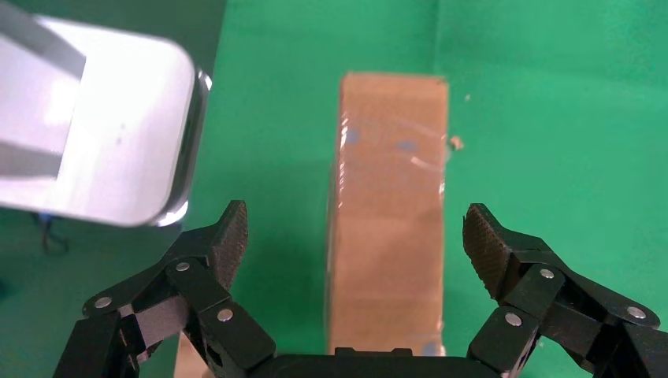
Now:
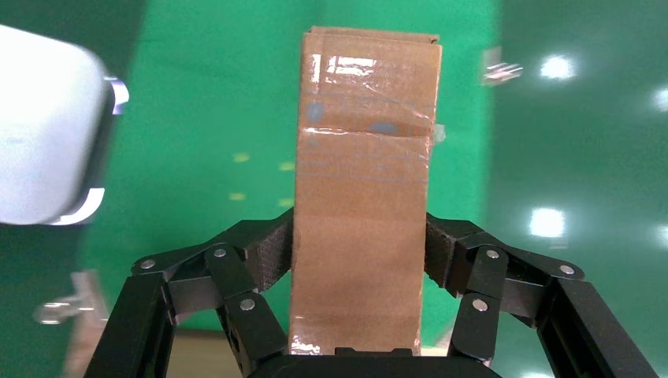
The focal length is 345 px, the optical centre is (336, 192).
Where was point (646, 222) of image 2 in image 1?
out of view
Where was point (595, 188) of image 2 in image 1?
out of view
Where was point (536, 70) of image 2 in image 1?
out of view
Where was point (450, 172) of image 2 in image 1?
[630, 140]
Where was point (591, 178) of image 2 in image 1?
out of view
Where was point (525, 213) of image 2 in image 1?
out of view
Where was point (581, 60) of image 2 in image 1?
out of view
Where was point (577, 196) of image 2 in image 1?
out of view
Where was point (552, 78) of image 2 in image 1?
out of view
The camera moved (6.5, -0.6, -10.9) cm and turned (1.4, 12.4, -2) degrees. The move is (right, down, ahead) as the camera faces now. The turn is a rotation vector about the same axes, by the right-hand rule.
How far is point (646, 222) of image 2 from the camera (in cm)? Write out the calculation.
Same point in image 1: out of view, so can't triangulate
Estimated depth ≈ 64.8 cm
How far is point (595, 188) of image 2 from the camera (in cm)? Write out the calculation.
Same point in image 1: out of view, so can't triangulate
Estimated depth ≈ 64.3 cm
